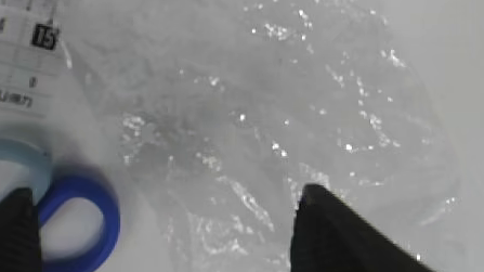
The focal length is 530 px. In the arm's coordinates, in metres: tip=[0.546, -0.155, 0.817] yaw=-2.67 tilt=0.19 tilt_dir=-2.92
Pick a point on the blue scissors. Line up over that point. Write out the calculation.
Blue scissors: pixel (51, 194)
Where the gripper would land: (147, 145)
Gap right in the image ≈ -0.026 m
Gap up in the image ≈ -0.009 m
Image right, in the arm's axes = (cos(yaw), sin(yaw)) = (cos(-2.67), sin(-2.67)) = (-0.891, -0.454)
Image up, in the arm's axes = (-sin(yaw), cos(yaw)) = (0.454, -0.891)
Move = gap right × image right + gap up × image up = -0.026 × (-0.891, -0.454) + (-0.009) × (0.454, -0.891) = (0.019, 0.020) m
New position = tip + move = (0.546, -0.155) + (0.019, 0.020) = (0.565, -0.135) m
Length of the move = √(0.019² + 0.020²) = 0.028 m
Lined up to begin with (within 0.02 m)? 0.028 ≥ 0.02, so no
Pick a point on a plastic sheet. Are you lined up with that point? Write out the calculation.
Plastic sheet: pixel (238, 77)
Where the gripper would land: (147, 145)
Gap right in the image ≈ 0.024 m
Gap up in the image ≈ 0.017 m
Image right, in the arm's axes = (cos(yaw), sin(yaw)) = (cos(-2.67), sin(-2.67)) = (-0.891, -0.454)
Image up, in the arm's axes = (-sin(yaw), cos(yaw)) = (0.454, -0.891)
Move = gap right × image right + gap up × image up = 0.024 × (-0.891, -0.454) + 0.017 × (0.454, -0.891) = (-0.014, -0.026) m
New position = tip + move = (0.546, -0.155) + (-0.014, -0.026) = (0.532, -0.181) m
Length of the move = √((-0.014)² + (-0.026)²) = 0.030 m
Lined up (within 0.02 m)? 0.030 ≥ 0.02, so no
